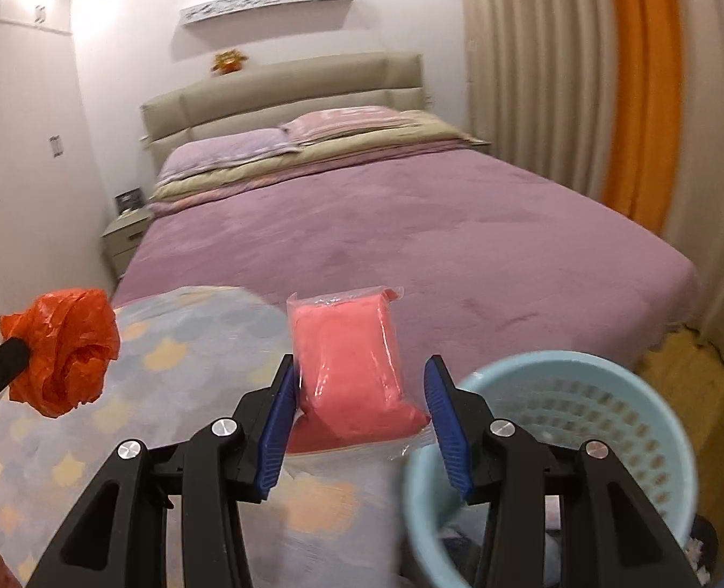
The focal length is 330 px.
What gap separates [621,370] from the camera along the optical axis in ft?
0.833

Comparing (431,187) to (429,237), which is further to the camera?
(431,187)

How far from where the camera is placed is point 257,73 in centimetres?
162.7

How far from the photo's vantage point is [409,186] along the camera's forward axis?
1.212 meters

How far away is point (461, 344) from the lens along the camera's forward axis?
1.788 ft

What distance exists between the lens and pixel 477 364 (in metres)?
0.505

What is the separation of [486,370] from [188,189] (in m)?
1.487

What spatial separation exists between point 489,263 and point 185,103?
1923 millimetres

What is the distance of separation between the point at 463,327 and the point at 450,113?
231.6cm

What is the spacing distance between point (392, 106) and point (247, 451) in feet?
7.560

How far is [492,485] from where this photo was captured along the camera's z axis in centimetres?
6.3

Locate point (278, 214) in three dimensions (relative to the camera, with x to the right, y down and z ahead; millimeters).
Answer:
(-292, -276, 1113)

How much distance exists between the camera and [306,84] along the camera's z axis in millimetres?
1744

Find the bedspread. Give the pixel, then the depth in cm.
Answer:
[420,237], 86.1 cm

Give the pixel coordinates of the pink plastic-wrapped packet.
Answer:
(351, 366)

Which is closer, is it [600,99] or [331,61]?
[600,99]

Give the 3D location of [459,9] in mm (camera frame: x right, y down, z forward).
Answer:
(763, -2224, 1791)

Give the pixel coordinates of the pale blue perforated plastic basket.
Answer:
(554, 420)

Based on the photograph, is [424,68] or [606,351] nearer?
[606,351]

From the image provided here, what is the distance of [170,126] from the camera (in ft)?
5.218
